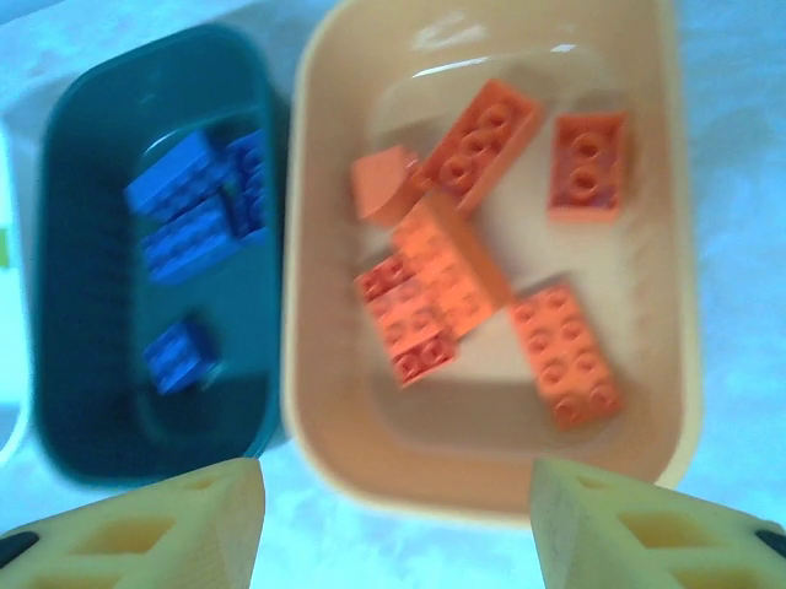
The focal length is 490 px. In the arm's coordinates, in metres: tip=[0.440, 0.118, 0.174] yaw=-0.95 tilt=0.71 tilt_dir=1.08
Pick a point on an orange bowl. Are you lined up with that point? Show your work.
Orange bowl: pixel (291, 344)
Spot straight below the gripper: (508, 421)
Error right in the image ≈ -0.084 m
Error up in the image ≈ 0.037 m
Image right, in the arm's axes = (cos(yaw), sin(yaw)) = (cos(-0.95), sin(-0.95)) = (0.582, -0.813)
Image up, in the arm's axes = (-sin(yaw), cos(yaw)) = (0.813, 0.582)
Move = error right × image right + error up × image up = -0.084 × (0.582, -0.813) + 0.037 × (0.813, 0.582) = (-0.019, 0.090) m
Goal = tip + move = (0.440, 0.118) + (-0.019, 0.090) = (0.421, 0.208) m
Distance to move = √((-0.019)² + 0.090²) = 0.092 m
Lined up (within 0.02 m)? 0.092 ≥ 0.02, so no
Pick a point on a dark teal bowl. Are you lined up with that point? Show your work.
Dark teal bowl: pixel (74, 368)
Spot straight below the gripper: (508, 421)
Error right in the image ≈ -0.249 m
Error up in the image ≈ 0.029 m
Image right, in the arm's axes = (cos(yaw), sin(yaw)) = (cos(-0.95), sin(-0.95)) = (0.582, -0.813)
Image up, in the arm's axes = (-sin(yaw), cos(yaw)) = (0.813, 0.582)
Move = error right × image right + error up × image up = -0.249 × (0.582, -0.813) + 0.029 × (0.813, 0.582) = (-0.121, 0.219) m
Goal = tip + move = (0.440, 0.118) + (-0.121, 0.219) = (0.319, 0.337) m
Distance to move = √((-0.121)² + 0.219²) = 0.250 m
Lined up (within 0.02 m)? 0.250 ≥ 0.02, so no
